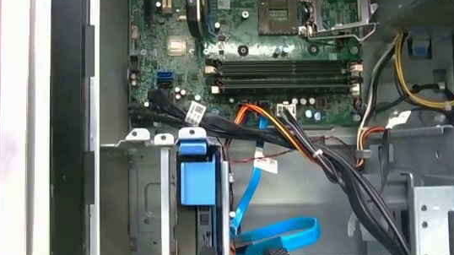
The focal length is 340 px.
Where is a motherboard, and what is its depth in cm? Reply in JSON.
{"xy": [245, 13], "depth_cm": 35.4}
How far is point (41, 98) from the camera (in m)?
0.372
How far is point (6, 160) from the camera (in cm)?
36.9
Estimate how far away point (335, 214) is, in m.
0.364
